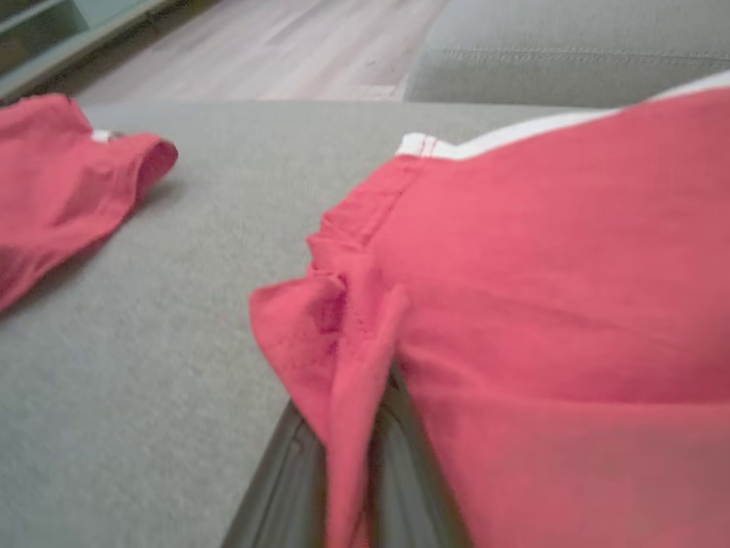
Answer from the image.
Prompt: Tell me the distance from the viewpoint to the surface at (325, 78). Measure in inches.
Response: Approx. 49.0 inches.

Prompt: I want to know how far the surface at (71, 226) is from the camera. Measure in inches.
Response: Approx. 8.4 inches.

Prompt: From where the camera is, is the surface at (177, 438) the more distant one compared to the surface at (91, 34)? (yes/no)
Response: No.

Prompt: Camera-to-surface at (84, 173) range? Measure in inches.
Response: Approx. 8.8 inches.

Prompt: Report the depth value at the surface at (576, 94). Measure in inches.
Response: Approx. 15.6 inches.

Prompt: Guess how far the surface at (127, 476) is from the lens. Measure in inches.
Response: Approx. 4.9 inches.

